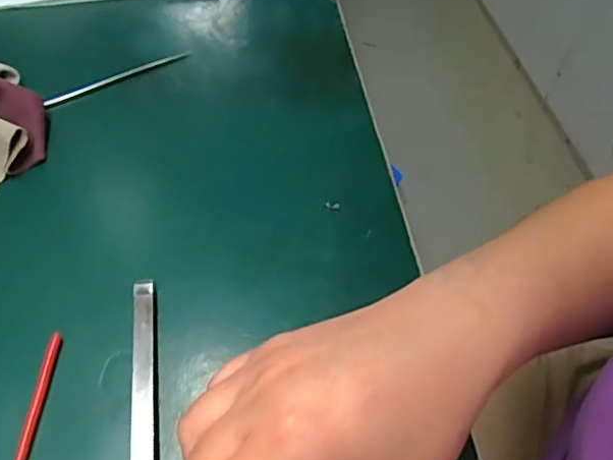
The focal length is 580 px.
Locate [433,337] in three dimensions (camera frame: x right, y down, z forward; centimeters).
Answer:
(4.5, 3.8, 21.6)

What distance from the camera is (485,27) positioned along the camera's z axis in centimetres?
176.7

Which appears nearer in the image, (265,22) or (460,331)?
(460,331)

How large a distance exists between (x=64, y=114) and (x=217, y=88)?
0.10m

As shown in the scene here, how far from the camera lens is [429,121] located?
1.74m

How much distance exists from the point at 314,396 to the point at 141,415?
0.310 feet

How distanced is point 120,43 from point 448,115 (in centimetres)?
138.9

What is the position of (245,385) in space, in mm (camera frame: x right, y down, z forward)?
(-23, 57, 220)

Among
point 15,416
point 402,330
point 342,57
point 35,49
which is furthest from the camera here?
point 35,49

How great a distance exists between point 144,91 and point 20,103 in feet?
0.26

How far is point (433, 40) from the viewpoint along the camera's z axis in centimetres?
179.0

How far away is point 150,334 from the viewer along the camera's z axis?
0.28 metres

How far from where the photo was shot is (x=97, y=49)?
475 millimetres

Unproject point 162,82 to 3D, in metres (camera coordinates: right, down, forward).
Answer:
(-0.102, -0.104, 0.399)

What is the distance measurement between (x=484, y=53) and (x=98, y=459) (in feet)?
5.71

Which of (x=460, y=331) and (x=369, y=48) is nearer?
(x=460, y=331)

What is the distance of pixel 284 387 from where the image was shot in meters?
0.20

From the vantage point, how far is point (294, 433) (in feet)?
0.63

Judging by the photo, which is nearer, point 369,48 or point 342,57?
point 342,57

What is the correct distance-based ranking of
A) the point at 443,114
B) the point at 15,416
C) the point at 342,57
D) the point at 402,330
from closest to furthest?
the point at 402,330, the point at 15,416, the point at 342,57, the point at 443,114

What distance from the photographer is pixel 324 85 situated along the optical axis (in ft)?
1.34

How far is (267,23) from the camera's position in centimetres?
45.1
